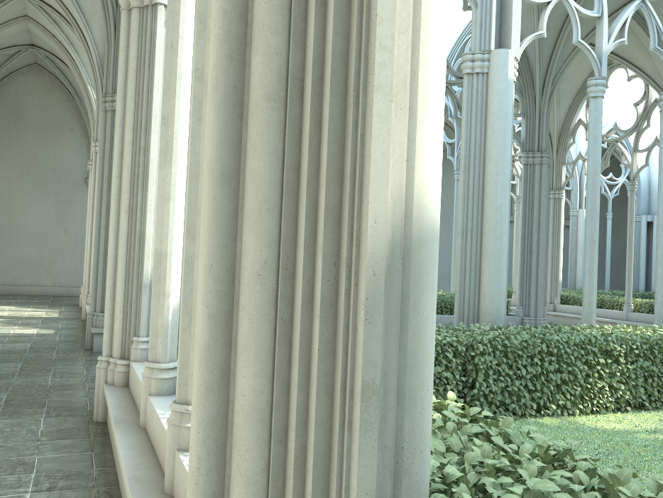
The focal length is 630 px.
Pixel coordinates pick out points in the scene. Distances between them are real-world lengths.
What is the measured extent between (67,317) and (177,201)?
458 inches

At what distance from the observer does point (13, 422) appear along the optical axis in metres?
5.62

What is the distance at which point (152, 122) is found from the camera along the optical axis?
18.6 feet

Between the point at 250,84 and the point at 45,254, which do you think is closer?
the point at 250,84

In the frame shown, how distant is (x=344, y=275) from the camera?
141cm

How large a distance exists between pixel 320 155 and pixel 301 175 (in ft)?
0.23

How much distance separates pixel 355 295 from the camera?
140 centimetres

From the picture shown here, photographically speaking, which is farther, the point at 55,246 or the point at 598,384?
the point at 55,246

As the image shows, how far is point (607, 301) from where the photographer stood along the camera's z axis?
703 inches

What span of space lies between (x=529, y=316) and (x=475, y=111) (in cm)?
709

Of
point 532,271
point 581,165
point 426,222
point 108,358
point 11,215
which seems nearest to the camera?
point 426,222

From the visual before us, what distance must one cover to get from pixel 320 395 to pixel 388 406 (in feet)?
0.58

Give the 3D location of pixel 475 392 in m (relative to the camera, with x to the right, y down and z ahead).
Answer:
(1.37, 1.36, 5.99)

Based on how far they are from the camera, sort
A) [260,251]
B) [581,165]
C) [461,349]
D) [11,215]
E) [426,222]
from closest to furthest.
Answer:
[260,251], [426,222], [461,349], [11,215], [581,165]

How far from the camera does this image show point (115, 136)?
5858 mm

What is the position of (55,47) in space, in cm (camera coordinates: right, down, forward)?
(-768, -560, 1748)

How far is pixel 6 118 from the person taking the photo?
20.9m

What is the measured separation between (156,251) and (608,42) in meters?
6.59

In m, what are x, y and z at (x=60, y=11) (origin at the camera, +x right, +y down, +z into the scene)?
(-6.38, -5.61, 14.83)

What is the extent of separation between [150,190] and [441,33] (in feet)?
14.4

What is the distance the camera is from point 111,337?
19.1 ft

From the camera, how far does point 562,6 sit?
1256 centimetres

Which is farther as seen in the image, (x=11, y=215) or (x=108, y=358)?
(x=11, y=215)
